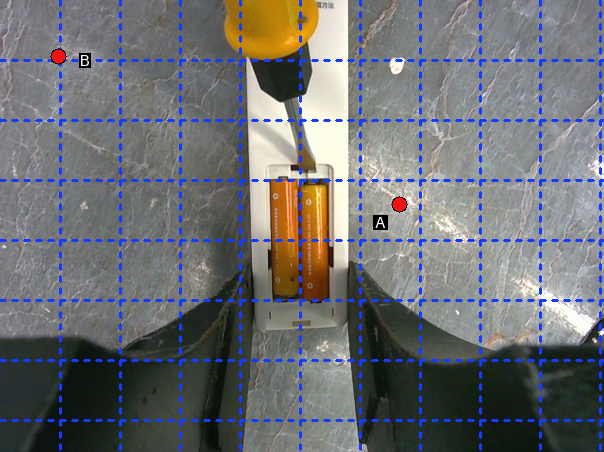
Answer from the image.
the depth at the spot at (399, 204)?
The image puts the spot at (399, 204) at a depth of 156 millimetres.
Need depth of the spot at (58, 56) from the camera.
The distance from the camera to the spot at (58, 56) is 135 millimetres.
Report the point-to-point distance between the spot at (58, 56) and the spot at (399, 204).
Between the spot at (58, 56) and the spot at (399, 204), the distance is 143 millimetres.
